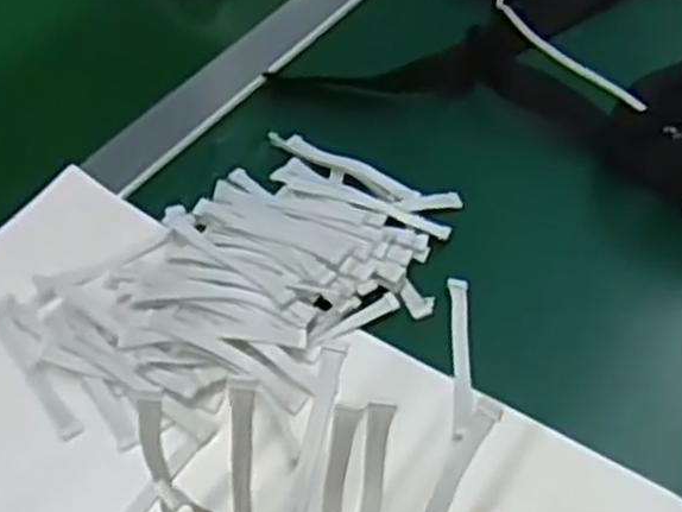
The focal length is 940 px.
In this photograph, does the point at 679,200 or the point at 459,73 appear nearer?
the point at 679,200

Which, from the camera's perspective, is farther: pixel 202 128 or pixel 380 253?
pixel 202 128

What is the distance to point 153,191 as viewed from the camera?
0.527 m

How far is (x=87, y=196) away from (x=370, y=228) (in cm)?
15.6

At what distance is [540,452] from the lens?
1.331 feet

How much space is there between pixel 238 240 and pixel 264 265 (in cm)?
2.6

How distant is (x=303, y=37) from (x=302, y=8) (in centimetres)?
3.9

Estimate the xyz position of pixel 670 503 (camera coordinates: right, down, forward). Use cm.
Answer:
(13.9, 10.4, 38.6)

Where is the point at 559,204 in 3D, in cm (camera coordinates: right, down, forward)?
(12.4, -2.9, 52.7)

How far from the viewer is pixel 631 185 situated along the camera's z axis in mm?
527

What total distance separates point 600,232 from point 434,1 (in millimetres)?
226

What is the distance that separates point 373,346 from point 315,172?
0.433ft

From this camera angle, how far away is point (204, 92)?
1.912 ft

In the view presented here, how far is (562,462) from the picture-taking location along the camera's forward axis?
0.403 metres

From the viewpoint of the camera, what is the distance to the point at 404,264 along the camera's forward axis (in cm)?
47.2

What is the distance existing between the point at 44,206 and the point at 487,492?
279mm

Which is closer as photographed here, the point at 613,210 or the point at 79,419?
the point at 79,419

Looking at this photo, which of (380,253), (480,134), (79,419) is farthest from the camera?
(480,134)

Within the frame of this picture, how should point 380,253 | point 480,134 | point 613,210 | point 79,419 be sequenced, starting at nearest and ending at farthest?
point 79,419, point 380,253, point 613,210, point 480,134

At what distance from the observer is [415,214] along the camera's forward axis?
1.638 ft

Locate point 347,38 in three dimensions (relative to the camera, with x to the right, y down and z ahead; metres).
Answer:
(0.005, -0.144, 0.624)

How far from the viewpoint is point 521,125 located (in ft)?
1.873

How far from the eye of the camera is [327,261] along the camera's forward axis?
18.27 inches
